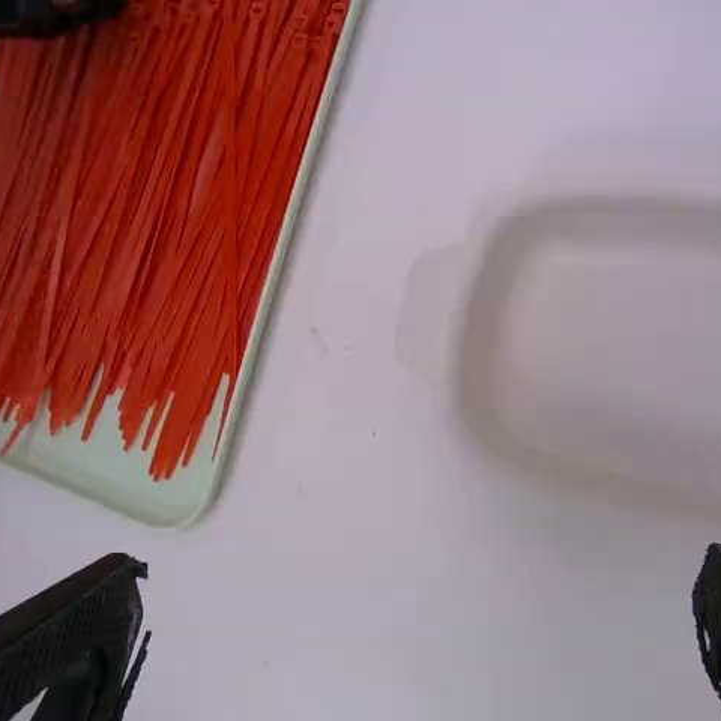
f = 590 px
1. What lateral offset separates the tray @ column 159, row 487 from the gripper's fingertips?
6.0 inches left
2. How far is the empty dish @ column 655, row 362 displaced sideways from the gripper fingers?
4.3 inches right
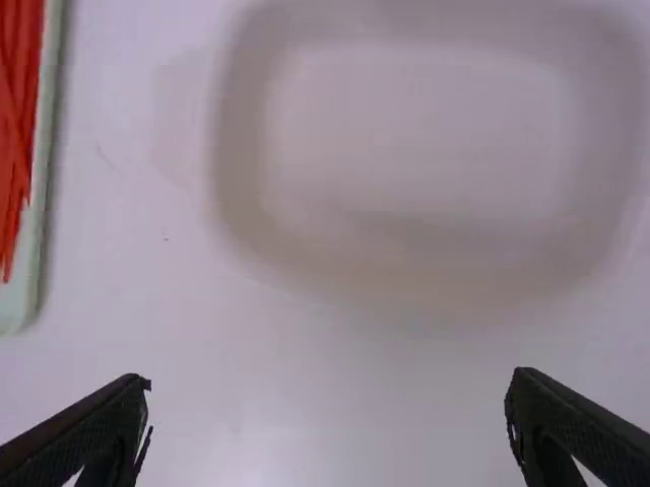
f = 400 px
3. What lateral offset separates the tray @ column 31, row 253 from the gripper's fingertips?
7.3 inches left
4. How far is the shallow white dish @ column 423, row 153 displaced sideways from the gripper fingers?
1.9 inches right
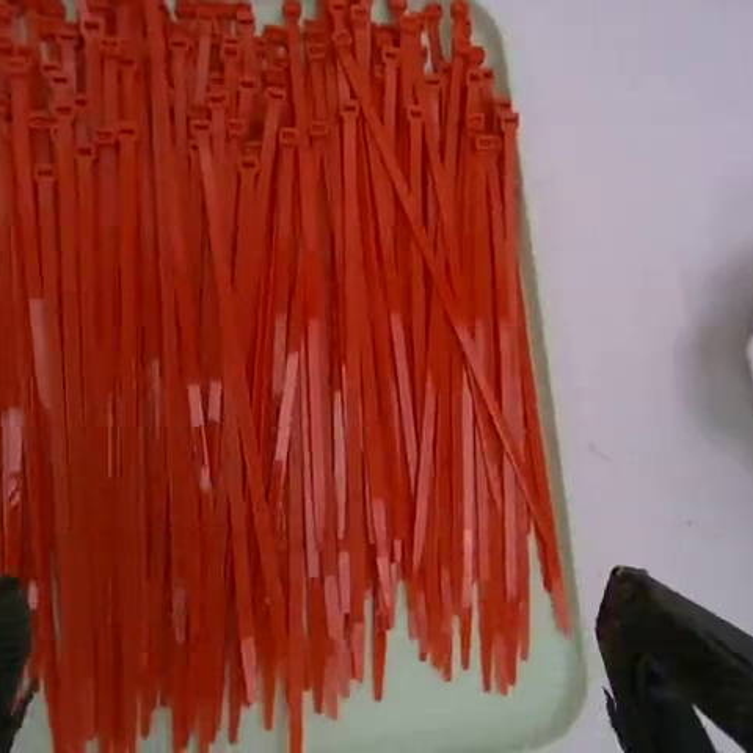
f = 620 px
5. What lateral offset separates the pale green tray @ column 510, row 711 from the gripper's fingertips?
3.6 inches right
